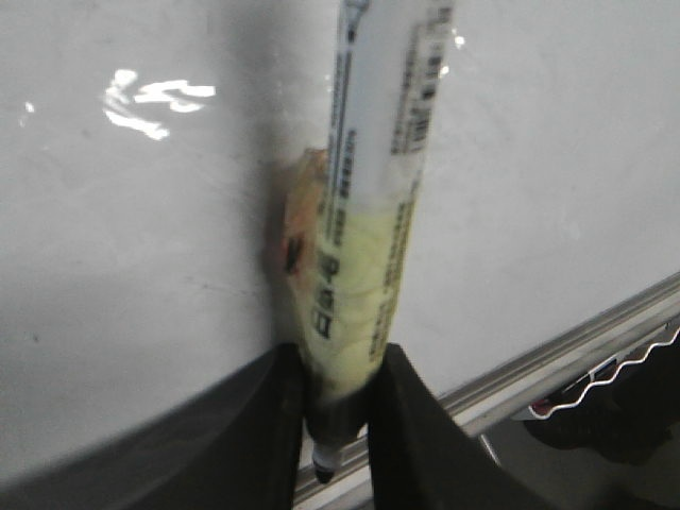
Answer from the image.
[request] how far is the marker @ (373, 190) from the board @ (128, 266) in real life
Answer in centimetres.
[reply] 4.5
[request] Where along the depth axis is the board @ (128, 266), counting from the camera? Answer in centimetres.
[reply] 8.9
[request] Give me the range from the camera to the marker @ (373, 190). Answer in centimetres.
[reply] 7.3
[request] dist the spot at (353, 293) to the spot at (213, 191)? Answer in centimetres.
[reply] 3.1
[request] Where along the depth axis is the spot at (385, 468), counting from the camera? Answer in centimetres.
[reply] 8.9
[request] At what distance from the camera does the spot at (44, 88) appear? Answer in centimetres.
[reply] 7.4
